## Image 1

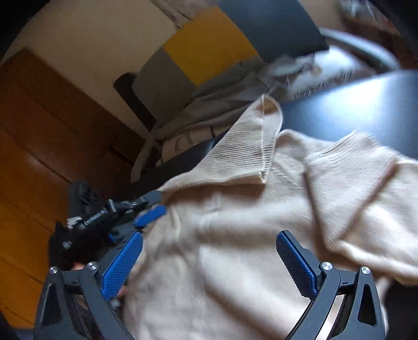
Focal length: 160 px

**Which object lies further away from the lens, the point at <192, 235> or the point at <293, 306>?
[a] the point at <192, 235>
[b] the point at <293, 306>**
a

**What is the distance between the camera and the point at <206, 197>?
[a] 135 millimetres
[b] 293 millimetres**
b

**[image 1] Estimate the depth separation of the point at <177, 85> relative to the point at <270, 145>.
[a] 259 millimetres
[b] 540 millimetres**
b

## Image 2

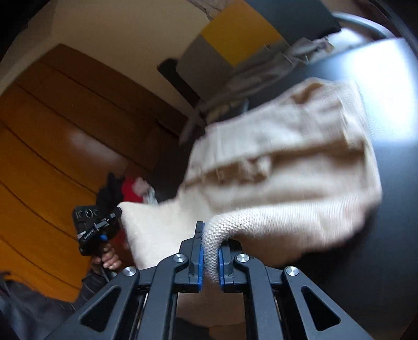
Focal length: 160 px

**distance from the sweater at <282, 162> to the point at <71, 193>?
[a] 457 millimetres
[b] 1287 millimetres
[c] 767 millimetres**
b

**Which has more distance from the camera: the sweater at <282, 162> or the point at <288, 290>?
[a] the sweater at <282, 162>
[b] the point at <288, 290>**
a

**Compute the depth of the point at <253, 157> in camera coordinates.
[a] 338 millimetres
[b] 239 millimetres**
b

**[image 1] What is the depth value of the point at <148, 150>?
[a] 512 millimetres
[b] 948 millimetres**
b

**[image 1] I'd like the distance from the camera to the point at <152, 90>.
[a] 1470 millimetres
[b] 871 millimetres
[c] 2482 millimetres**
b

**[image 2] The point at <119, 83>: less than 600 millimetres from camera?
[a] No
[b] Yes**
a

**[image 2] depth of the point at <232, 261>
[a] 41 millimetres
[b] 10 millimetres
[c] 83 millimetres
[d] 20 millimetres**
c

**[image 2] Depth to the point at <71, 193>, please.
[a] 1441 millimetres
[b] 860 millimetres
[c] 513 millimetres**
b

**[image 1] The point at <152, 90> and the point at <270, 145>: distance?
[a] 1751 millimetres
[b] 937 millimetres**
b

